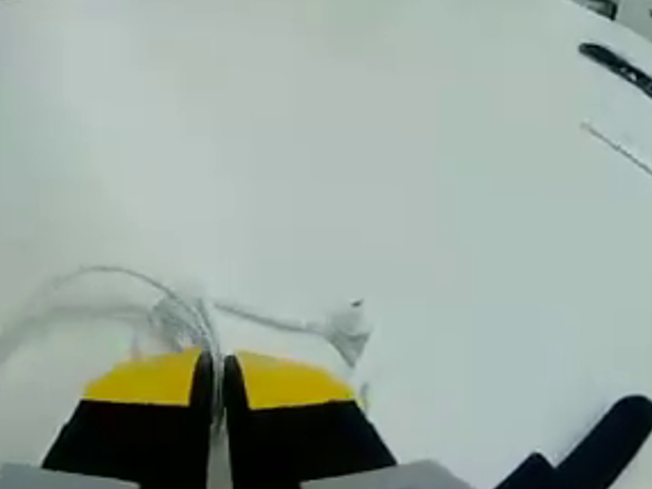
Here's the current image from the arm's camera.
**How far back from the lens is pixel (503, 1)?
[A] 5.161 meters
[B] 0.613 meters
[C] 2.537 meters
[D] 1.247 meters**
[B] 0.613 meters

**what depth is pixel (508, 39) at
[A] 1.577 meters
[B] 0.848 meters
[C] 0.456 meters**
[C] 0.456 meters

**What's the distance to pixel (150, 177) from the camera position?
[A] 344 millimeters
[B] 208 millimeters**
[B] 208 millimeters

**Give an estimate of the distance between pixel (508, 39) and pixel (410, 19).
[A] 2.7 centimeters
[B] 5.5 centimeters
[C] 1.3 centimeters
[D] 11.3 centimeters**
[D] 11.3 centimeters

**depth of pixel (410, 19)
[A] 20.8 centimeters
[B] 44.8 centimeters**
[B] 44.8 centimeters

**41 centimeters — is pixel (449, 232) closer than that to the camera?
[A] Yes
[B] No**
[A] Yes

